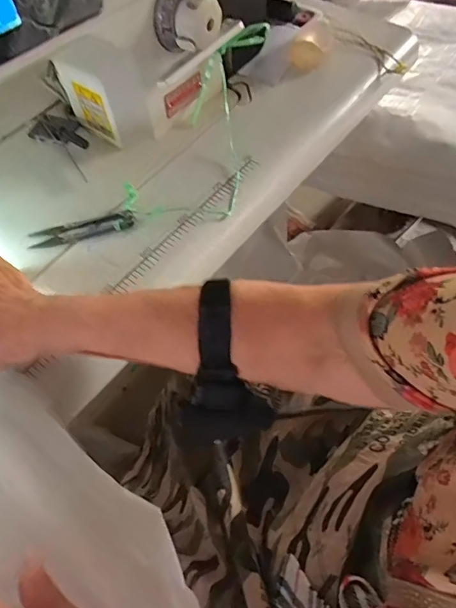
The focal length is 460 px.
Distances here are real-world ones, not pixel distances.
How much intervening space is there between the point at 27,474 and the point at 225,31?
0.431 m

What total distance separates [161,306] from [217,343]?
0.045 meters

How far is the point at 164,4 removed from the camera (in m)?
0.399

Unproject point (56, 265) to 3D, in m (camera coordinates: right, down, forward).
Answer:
(-0.152, -0.034, 0.411)

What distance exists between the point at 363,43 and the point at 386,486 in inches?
17.67

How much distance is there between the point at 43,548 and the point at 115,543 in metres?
0.047

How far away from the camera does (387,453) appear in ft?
1.296

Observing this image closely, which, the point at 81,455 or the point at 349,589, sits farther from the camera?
the point at 81,455

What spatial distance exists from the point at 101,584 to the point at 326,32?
54.9cm

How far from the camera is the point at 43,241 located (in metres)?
0.427

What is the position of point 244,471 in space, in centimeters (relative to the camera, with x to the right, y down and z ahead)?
(1.8, 18.2, 50.1)

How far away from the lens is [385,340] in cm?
26.6

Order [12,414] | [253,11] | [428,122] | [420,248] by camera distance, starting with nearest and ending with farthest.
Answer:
[12,414]
[253,11]
[428,122]
[420,248]

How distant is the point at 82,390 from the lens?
36.0cm

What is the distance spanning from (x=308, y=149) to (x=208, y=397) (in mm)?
296

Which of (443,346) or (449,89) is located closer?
(443,346)

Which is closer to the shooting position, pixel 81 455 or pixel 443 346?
pixel 443 346

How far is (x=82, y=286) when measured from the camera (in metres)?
0.401

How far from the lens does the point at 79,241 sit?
0.421 m

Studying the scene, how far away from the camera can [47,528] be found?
1.008ft

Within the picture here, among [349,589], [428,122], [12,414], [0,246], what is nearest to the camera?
[349,589]

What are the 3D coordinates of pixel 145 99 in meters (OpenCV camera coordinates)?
(-0.081, -0.200, 0.452)

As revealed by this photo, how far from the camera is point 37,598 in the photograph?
260mm
